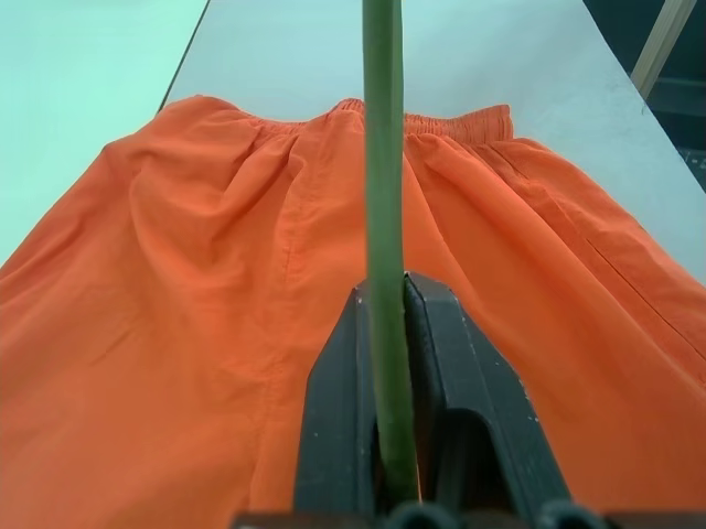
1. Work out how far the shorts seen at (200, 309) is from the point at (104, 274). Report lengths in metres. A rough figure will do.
0.07
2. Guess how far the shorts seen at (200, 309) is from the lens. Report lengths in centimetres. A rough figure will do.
22
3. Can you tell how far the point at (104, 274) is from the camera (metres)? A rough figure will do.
0.25
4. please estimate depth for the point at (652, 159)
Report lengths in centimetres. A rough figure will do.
30
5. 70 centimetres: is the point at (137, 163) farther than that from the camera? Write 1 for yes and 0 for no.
0
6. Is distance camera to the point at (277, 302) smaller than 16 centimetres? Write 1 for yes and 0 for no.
0
